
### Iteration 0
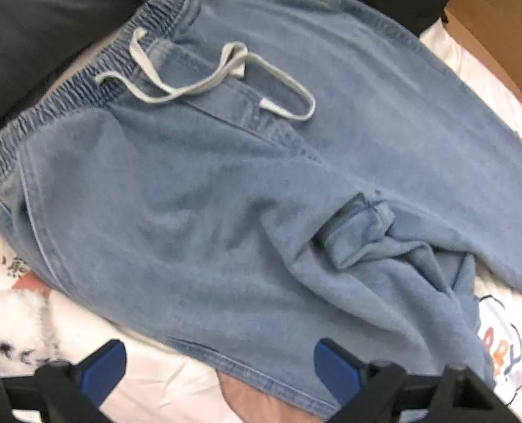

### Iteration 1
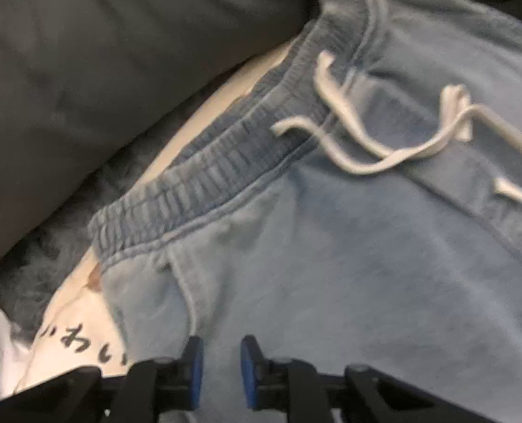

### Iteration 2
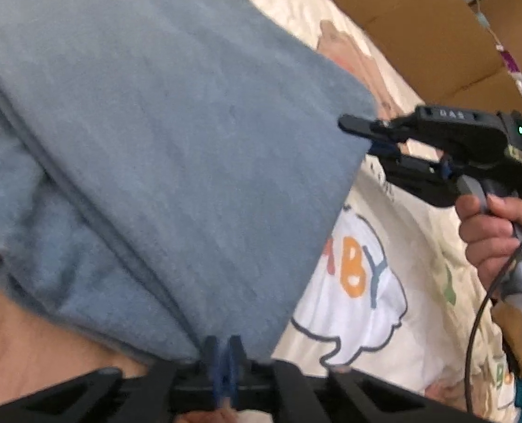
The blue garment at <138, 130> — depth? 17.5 cm.
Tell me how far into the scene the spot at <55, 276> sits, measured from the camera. 11.4 cm.
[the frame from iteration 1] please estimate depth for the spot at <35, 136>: 16.9 cm.
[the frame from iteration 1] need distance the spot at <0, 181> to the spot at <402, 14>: 32.0 cm.
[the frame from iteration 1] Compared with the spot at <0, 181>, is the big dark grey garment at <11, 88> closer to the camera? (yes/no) Yes.
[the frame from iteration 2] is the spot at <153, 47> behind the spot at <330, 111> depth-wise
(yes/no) No.
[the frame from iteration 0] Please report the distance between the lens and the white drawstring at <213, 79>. 31.2 cm.
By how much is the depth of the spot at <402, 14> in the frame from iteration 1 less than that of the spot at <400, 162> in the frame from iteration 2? 8.7 cm.
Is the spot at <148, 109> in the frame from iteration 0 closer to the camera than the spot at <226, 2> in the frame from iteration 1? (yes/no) No.
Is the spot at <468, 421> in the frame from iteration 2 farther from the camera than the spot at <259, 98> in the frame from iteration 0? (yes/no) No.
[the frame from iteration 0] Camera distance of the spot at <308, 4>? 37.2 cm.
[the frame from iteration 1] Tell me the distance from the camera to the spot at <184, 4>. 18.1 cm.
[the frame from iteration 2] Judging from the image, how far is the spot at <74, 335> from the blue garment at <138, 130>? 10.9 cm.
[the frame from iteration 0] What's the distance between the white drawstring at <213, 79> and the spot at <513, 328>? 49.6 cm.
